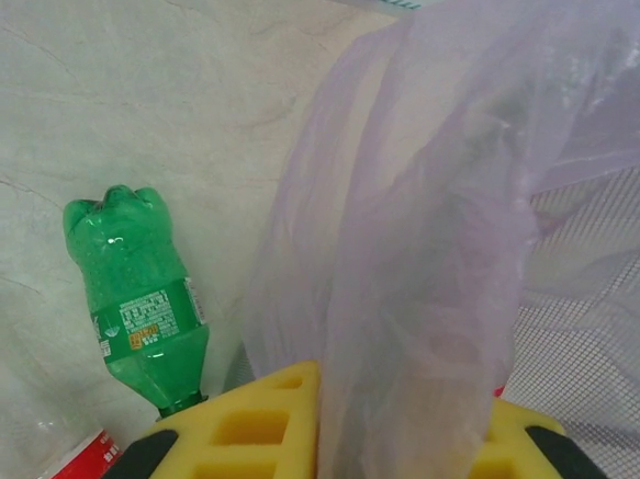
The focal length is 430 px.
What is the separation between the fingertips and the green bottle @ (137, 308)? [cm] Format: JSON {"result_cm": 19.5}
